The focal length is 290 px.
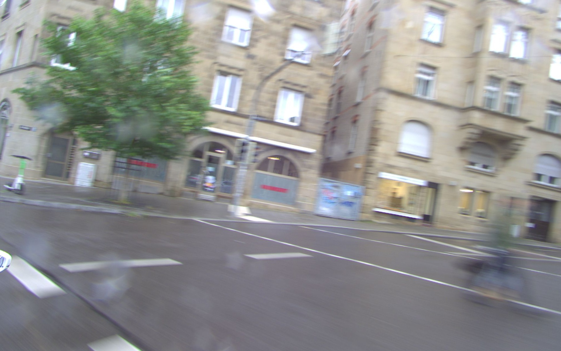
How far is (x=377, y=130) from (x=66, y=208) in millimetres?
15003

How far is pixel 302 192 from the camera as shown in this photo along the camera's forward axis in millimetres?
16129

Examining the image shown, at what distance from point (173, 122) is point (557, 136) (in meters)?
23.8

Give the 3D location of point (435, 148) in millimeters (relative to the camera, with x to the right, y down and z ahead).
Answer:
(9376, -2058, 17536)

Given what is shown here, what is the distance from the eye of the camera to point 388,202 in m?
17.9

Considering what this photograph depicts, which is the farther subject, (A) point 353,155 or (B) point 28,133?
(A) point 353,155

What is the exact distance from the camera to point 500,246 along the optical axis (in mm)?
4492

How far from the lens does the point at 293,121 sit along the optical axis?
16423mm

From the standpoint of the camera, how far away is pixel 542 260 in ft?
31.4

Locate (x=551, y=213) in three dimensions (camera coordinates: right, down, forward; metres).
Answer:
(18.10, 1.93, 19.38)

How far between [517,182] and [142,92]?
2180 cm

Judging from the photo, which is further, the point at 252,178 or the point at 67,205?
the point at 252,178

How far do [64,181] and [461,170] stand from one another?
22220 millimetres

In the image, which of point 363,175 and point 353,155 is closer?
point 363,175

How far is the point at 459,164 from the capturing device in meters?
17.8

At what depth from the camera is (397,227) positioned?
15.3m

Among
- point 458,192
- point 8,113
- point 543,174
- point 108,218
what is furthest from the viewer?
point 543,174

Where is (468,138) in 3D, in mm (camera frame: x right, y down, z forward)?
(11117, -2593, 17203)

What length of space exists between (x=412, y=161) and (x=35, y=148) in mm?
19805

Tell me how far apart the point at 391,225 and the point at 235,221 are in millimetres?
9754

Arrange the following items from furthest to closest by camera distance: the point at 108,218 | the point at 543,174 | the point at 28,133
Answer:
the point at 543,174, the point at 28,133, the point at 108,218

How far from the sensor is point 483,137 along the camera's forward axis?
712 inches

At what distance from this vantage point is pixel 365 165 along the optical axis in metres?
17.2
